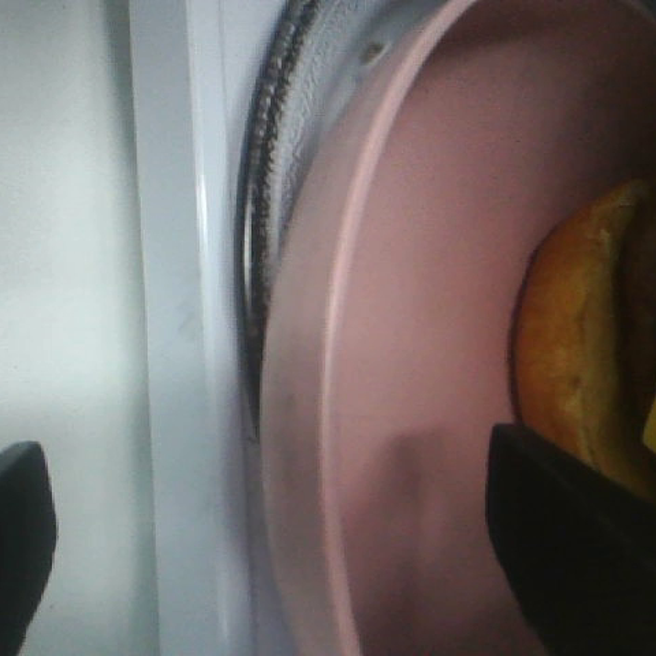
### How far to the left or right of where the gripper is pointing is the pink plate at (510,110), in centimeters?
right by 6.3

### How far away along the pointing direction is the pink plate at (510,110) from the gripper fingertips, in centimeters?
7.4

